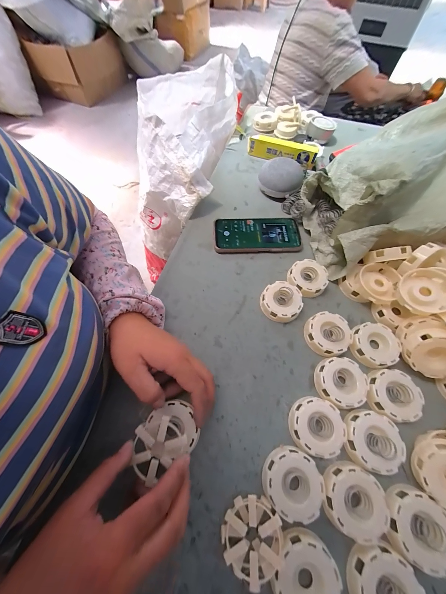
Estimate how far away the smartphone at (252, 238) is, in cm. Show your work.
Edge pixels: (214, 236), (300, 234)
Actual size parallel to the image plane: about 16.7 cm
Size in pixels = sqrt((300 - 214)^2 + (236 - 234)^2) = 86 px
Focal length: about 220 px
Depth = focal length * actual size / size in pixels = 220 * 16.7 / 86 = 42.7 cm
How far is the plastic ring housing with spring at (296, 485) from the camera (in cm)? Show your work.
Edge pixels: (292, 446), (292, 523)
Actual size parallel to the image plane: about 8.9 cm
Size in pixels = 523 - 446 = 77 px
Depth = focal length * actual size / size in pixels = 220 * 8.9 / 77 = 25.4 cm
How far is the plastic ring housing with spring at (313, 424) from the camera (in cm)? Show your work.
Edge pixels: (317, 397), (317, 457)
Actual size parallel to the image plane: about 7.6 cm
Size in pixels = 457 - 397 = 60 px
Depth = focal length * actual size / size in pixels = 220 * 7.6 / 60 = 27.9 cm
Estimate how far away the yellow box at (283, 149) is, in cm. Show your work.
Edge pixels: (247, 143), (316, 158)
Actual size parallel to the image plane: about 16.7 cm
Size in pixels = sqrt((316 - 247)^2 + (158 - 143)^2) = 71 px
Depth = focal length * actual size / size in pixels = 220 * 16.7 / 71 = 51.7 cm
